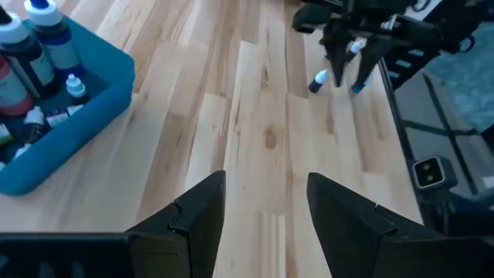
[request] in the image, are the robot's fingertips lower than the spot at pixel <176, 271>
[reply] no
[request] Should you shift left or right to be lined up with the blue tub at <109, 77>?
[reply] left
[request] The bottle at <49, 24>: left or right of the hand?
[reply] left
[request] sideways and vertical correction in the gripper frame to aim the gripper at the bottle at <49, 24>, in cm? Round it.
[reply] left: 22 cm, then up: 8 cm
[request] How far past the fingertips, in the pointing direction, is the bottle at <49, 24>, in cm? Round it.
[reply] about 19 cm
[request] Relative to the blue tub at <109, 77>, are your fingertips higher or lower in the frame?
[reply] lower
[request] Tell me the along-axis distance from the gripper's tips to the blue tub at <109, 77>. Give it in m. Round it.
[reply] about 0.24 m
